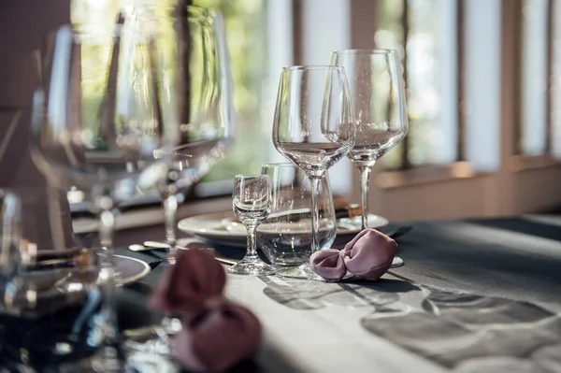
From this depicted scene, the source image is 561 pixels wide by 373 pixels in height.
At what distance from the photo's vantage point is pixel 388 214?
4793mm

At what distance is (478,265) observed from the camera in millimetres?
888

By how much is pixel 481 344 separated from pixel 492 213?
17.9 ft

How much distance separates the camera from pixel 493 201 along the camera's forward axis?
578cm

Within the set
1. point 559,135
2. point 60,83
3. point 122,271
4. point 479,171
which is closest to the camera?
point 60,83

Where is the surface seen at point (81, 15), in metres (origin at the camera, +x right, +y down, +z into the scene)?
(-0.88, -0.76, 3.12)

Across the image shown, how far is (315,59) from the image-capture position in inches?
163

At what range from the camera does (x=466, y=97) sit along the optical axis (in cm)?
559

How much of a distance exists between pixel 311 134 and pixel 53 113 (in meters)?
0.37

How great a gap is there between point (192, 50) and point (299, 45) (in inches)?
141

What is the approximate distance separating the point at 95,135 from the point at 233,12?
351 cm

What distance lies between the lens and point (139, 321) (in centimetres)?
64

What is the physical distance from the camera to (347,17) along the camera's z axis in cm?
412

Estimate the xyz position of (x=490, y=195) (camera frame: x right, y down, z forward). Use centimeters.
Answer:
(171, 8, 574)

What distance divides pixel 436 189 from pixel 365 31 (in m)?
1.52

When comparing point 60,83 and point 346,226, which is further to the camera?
point 346,226

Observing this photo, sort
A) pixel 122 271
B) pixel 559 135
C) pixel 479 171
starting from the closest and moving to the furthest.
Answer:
pixel 122 271 < pixel 479 171 < pixel 559 135

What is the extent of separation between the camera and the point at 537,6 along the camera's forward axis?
6340mm

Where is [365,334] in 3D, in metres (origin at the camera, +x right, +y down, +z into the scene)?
(0.07, 0.13, 0.60)

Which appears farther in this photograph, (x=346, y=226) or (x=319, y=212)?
(x=346, y=226)

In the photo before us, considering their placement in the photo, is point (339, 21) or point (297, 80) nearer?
point (297, 80)

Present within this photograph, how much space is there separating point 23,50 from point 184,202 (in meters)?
1.34

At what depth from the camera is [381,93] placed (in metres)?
0.84
